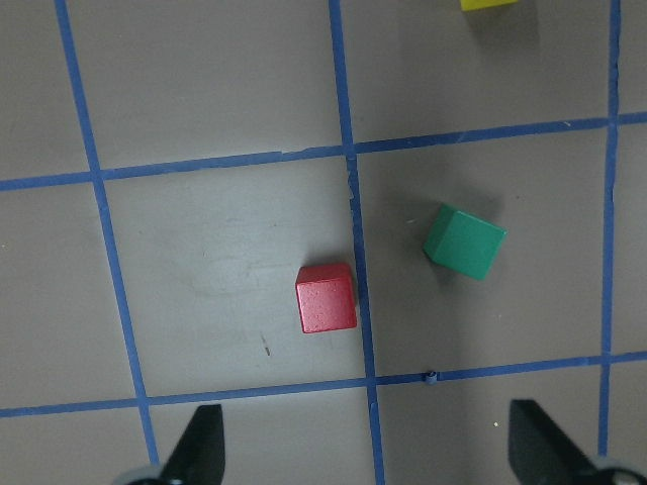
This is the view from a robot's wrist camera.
The point at [140, 239] is how far from the point at [609, 294], in centimeters? Round it. Number only.
47
How far is the point at [114, 57] from the point at [560, 110], in centimeters? Round it. Number only.
40
What is the distance between the camera and the point at [106, 204], in centimeters? Round it. Number only.
45
How far does the point at [140, 239] lie from the point of view of this shot, in centimeters? Round it. Number only.
46
I'd like the distance from the camera to the point at [582, 270]. [centimeters] Round it. Number only.
46
Next: the point at [114, 57] or the point at [276, 365], which is closer to the camera?
point at [114, 57]
Report the depth value at the point at [609, 294]. [centimeters] Round it. Number only.
46
How far is the point at [560, 110] from me, looking through this camera, in centimeters? Round it. Number only.
42
